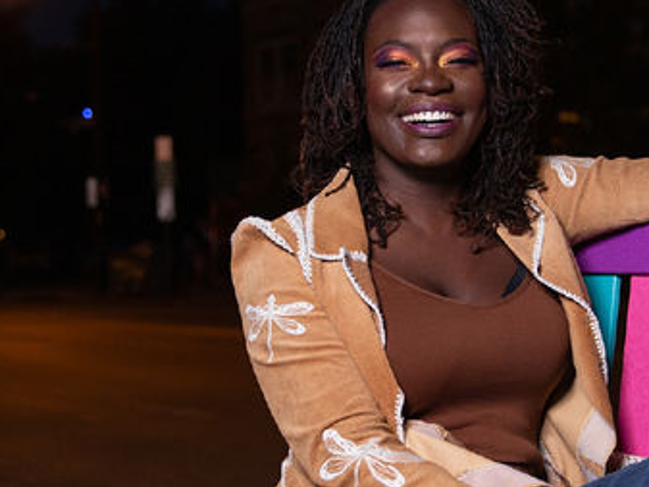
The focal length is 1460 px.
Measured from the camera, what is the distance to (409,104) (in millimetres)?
2826

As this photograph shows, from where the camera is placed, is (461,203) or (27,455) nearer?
(461,203)

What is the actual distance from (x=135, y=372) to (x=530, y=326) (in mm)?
12708

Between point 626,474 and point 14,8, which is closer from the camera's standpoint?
point 626,474

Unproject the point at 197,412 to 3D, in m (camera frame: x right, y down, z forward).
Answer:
(-1.02, 1.36, 11.79)

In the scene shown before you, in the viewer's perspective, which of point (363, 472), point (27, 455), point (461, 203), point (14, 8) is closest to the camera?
point (363, 472)

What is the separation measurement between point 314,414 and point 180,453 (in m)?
7.40

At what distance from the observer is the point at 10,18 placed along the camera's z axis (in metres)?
56.0

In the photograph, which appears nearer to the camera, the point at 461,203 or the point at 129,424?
the point at 461,203

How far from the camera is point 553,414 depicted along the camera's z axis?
282cm

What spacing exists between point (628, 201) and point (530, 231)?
22 centimetres

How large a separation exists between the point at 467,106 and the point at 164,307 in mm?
25092

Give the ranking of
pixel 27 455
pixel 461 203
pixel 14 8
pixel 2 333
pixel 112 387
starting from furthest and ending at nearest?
pixel 14 8 > pixel 2 333 > pixel 112 387 > pixel 27 455 > pixel 461 203

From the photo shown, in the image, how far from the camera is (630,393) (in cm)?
304

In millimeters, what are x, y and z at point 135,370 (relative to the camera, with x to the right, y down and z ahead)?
(-1966, 1328, 15353)

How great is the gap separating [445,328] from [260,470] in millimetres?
6500

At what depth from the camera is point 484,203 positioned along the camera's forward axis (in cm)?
290

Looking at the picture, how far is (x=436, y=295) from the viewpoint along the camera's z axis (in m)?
2.73

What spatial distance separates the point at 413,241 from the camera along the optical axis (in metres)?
2.87

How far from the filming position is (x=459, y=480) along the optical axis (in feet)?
7.73

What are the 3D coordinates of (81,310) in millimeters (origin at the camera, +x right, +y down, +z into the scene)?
(-4509, 1256, 27417)

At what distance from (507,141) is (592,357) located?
0.47 metres

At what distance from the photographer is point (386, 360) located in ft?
8.48
